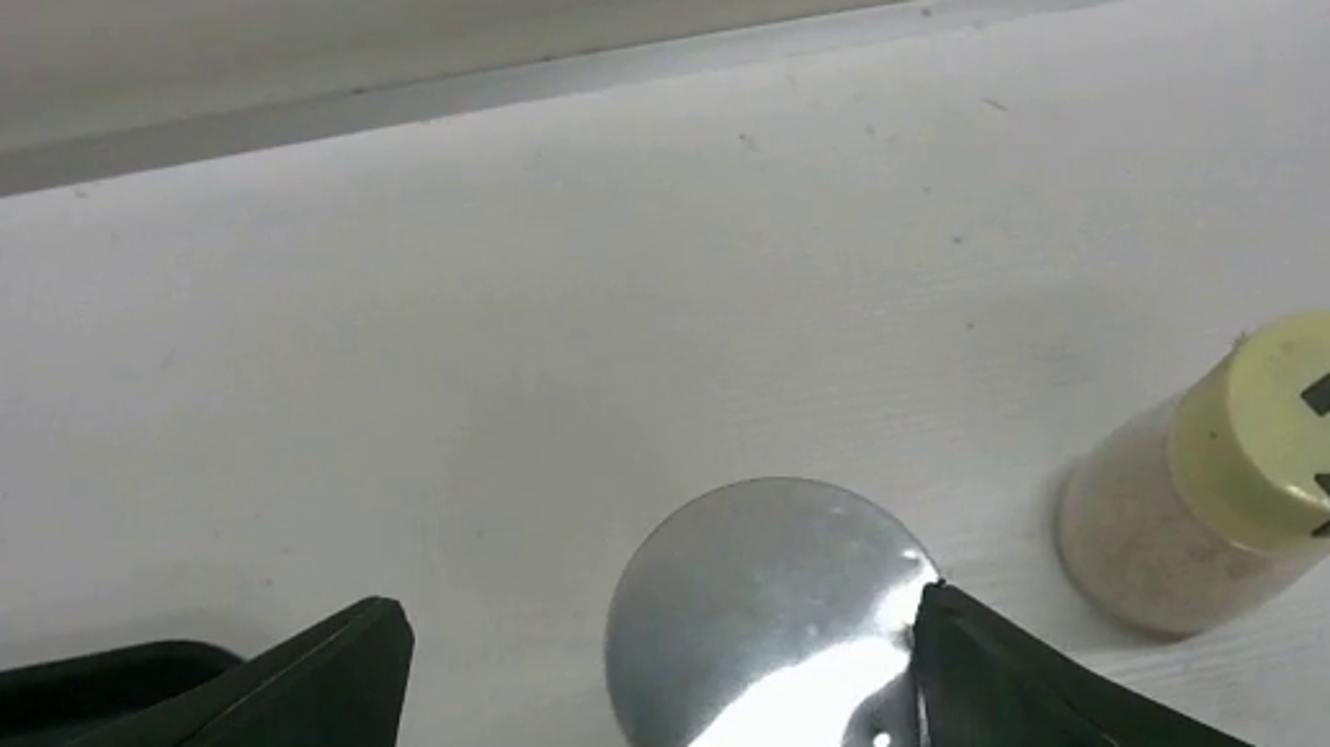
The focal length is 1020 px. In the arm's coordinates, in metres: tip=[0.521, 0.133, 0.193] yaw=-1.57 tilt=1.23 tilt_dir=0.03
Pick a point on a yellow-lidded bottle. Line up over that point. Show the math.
Yellow-lidded bottle: pixel (1315, 436)
Going straight down, the gripper lands at: (669, 635)
Gap right in the image ≈ 0.131 m
Gap up in the image ≈ 0.047 m
Image right, in the arm's axes = (cos(yaw), sin(yaw)) = (cos(-1.57), sin(-1.57)) = (0.001, -1.000)
Image up, in the arm's axes = (-sin(yaw), cos(yaw)) = (1.000, 0.001)
Move = gap right × image right + gap up × image up = 0.131 × (0.001, -1.000) + 0.047 × (1.000, 0.001) = (0.047, -0.131) m
Target = tip + move = (0.521, 0.133) + (0.047, -0.131) = (0.568, 0.002) m
Distance to move = √(0.047² + (-0.131)²) = 0.139 m
Lined up to begin with (within 0.02 m)? 0.139 ≥ 0.02, so no
